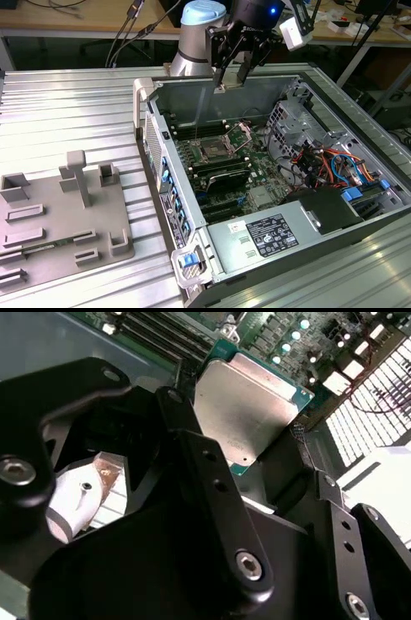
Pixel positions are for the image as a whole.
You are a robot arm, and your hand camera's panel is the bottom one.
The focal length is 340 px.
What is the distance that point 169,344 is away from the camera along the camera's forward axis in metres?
0.335

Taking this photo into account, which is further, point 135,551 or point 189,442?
point 189,442

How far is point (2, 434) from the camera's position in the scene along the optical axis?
6.9 cm

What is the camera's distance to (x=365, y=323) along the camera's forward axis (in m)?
0.314

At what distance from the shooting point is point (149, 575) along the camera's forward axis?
6.5cm

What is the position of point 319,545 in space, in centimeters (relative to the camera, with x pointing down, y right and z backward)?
(2.3, 3.2, -9.3)

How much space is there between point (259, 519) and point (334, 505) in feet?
0.101

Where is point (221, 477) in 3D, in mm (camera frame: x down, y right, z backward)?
(3, 4, -86)

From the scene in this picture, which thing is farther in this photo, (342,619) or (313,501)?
(313,501)

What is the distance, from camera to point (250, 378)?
0.467 feet

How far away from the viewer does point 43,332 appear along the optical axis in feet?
1.072

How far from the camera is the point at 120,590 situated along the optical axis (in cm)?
6.0

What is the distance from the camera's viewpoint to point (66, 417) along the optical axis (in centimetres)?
8.8

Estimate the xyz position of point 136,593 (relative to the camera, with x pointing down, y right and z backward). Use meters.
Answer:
(0.024, -0.013, -0.061)

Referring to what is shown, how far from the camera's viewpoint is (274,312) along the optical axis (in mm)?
312

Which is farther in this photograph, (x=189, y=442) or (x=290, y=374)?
(x=290, y=374)

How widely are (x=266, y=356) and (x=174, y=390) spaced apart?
248 mm

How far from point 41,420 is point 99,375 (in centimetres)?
3.1

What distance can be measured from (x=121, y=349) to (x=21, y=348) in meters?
0.102

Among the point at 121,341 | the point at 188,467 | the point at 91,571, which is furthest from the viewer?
the point at 121,341

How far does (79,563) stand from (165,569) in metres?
0.017

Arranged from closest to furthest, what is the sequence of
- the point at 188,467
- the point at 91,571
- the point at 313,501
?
the point at 91,571, the point at 188,467, the point at 313,501
